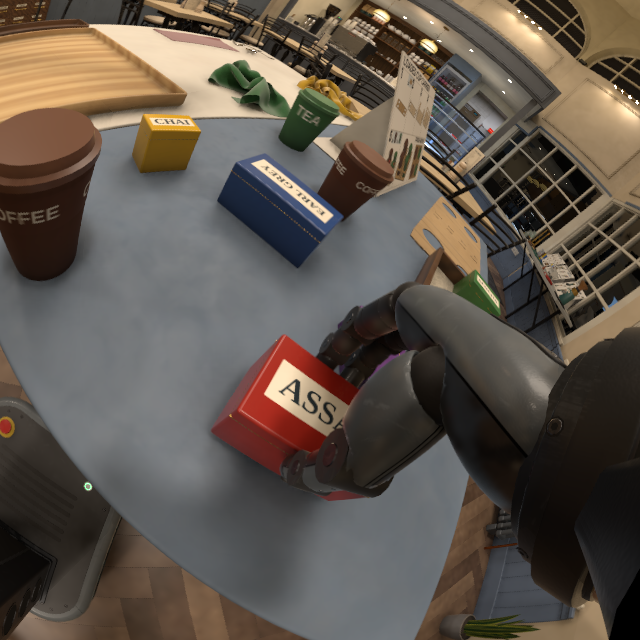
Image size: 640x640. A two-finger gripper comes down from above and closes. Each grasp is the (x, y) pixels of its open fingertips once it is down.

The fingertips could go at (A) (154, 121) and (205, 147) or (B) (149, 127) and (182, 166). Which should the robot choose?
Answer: B

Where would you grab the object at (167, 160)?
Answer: [[136, 132], [192, 160]]

